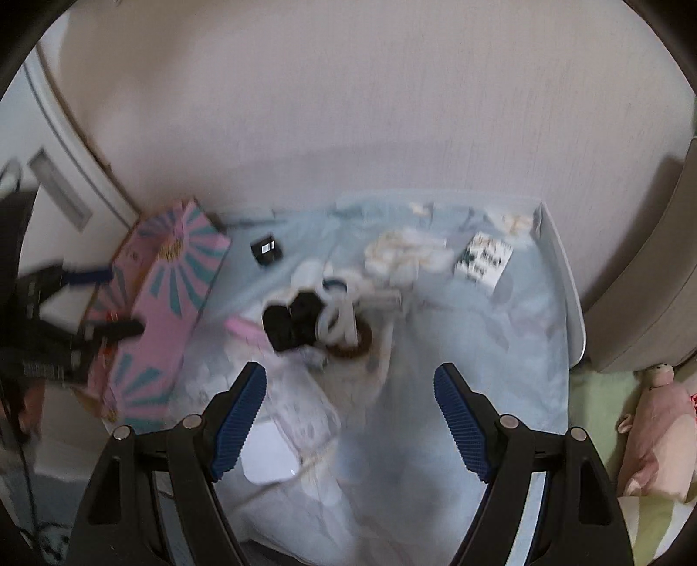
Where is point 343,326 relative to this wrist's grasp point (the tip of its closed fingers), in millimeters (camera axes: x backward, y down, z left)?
(-121, -6, 6)

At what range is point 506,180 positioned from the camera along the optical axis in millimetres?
244

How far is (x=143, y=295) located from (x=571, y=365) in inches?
18.23

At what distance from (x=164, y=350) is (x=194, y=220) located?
18.0 cm

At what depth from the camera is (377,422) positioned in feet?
0.72

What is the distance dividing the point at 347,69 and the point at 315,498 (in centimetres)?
37.9

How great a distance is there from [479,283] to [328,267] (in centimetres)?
17.8

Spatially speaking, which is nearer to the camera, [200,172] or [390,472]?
[390,472]

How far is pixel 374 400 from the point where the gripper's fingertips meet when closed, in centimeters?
12.0

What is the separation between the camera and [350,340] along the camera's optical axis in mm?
250

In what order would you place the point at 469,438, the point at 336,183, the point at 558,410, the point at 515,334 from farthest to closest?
the point at 336,183 > the point at 515,334 > the point at 558,410 > the point at 469,438

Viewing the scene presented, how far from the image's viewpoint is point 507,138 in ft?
0.66

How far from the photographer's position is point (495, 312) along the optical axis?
246 mm

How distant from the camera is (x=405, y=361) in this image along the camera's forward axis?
0.24 m

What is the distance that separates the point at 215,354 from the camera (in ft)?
0.96

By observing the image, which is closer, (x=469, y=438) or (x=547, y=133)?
(x=469, y=438)

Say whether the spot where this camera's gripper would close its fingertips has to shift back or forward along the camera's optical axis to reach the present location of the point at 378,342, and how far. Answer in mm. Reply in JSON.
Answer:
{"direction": "forward", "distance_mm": 129}

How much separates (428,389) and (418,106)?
0.873 ft

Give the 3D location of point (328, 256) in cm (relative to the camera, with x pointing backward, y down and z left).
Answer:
(-33.4, -4.8, 2.6)

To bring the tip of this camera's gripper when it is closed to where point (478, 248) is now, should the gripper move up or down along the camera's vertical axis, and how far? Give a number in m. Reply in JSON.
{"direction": "up", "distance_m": 0.089}

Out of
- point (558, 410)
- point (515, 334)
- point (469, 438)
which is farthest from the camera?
point (515, 334)

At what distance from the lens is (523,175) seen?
0.23 metres

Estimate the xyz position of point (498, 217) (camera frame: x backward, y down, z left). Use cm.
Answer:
(-29.0, -9.7, -18.9)

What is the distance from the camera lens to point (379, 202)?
32.1 cm

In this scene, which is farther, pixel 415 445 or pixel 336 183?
pixel 336 183

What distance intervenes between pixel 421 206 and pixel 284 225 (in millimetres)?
199

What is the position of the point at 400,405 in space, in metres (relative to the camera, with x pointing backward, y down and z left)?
(-0.223, 0.100, -0.047)
